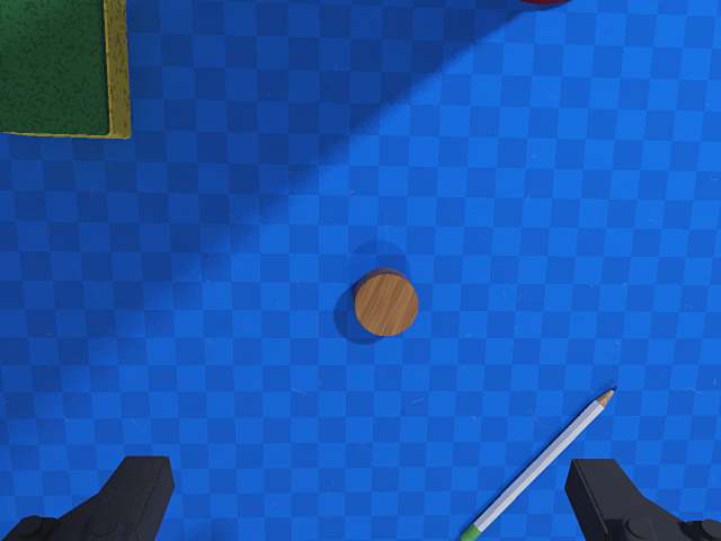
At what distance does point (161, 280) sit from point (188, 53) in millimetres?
126

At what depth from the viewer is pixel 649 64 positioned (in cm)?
30.2

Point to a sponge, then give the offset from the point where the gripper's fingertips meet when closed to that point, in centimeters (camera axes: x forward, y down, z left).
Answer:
[64,69], offset (12.4, -14.5, 14.3)

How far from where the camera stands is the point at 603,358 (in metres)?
0.332

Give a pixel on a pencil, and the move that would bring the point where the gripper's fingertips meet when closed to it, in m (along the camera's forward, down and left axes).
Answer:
(536, 467), offset (0.204, 0.073, -0.107)

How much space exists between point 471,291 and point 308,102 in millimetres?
144

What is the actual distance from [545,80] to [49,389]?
33.9 cm

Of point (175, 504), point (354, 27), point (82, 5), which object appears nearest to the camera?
point (82, 5)

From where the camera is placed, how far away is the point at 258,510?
340 mm

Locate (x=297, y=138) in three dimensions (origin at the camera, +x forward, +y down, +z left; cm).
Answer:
(30.1, -7.4, 3.5)

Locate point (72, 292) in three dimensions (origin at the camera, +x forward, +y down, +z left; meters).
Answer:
(0.310, 0.013, 0.166)

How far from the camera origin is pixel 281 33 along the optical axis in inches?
11.43

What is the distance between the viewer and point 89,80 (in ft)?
0.844

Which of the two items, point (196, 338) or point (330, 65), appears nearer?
point (330, 65)

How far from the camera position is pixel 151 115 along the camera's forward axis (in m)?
0.295

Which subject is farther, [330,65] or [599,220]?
[599,220]

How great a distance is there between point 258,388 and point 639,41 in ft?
0.967

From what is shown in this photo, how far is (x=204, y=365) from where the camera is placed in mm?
322

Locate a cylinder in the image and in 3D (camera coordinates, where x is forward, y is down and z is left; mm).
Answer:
(385, 302), at (299, 18, -14)

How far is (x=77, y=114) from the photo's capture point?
260 mm
